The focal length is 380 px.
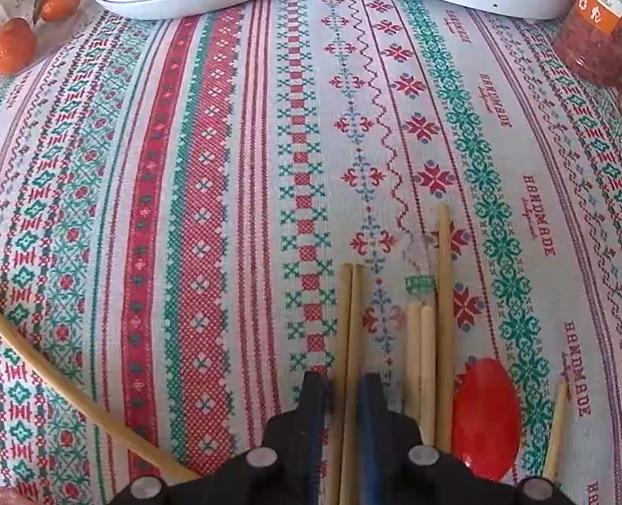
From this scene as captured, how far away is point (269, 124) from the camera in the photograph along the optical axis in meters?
0.17

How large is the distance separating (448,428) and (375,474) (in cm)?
5.3

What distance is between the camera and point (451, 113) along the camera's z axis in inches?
6.65

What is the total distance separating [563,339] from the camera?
0.12 metres

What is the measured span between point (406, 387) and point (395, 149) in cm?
10.1

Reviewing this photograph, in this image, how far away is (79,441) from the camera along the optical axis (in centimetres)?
11.4

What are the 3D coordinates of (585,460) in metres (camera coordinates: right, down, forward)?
(0.110, 0.082, 0.103)

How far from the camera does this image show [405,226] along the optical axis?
0.475ft

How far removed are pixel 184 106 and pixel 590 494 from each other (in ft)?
0.85

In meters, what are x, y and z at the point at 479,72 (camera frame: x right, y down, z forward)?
(0.094, -0.106, 0.183)

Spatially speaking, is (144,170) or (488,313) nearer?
(488,313)

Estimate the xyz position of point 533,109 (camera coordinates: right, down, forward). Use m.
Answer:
(0.122, -0.084, 0.173)

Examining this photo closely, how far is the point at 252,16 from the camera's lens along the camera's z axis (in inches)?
8.07

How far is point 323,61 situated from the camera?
0.18 metres

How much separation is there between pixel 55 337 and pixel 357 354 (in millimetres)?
125

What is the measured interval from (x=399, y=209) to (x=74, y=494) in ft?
0.59

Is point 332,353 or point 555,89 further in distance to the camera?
point 555,89

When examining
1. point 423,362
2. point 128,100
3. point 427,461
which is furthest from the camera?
point 128,100

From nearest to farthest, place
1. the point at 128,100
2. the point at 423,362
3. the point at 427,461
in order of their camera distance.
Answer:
the point at 427,461, the point at 423,362, the point at 128,100

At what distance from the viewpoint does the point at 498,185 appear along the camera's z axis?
0.15 metres

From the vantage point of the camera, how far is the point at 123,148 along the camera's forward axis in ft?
0.54

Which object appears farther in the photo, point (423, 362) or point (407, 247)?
point (407, 247)

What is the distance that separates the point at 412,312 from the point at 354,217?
0.04 meters
